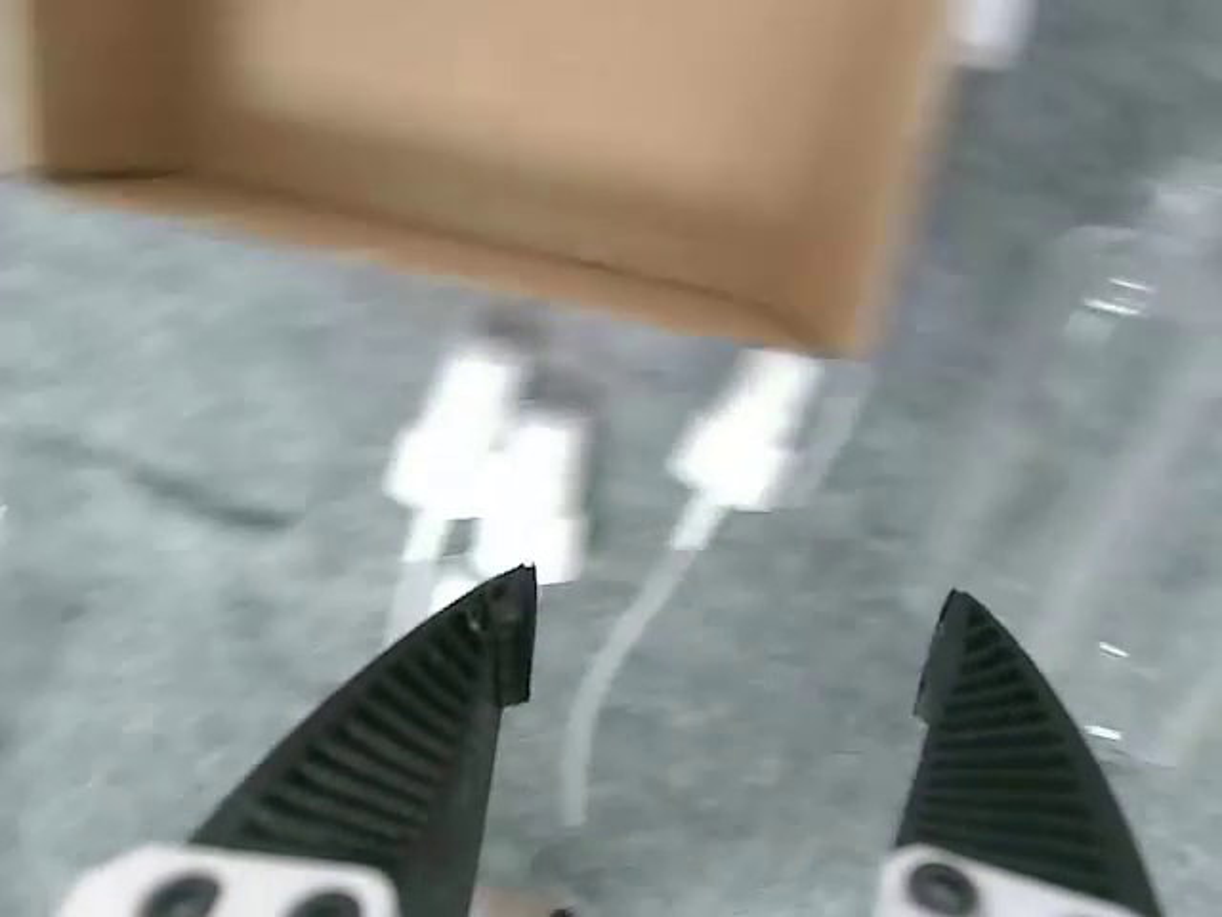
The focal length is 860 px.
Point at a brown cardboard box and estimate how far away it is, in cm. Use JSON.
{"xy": [684, 163], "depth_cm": 19.4}
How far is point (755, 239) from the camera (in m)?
0.199
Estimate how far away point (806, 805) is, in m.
0.251
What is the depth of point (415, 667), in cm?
10.6
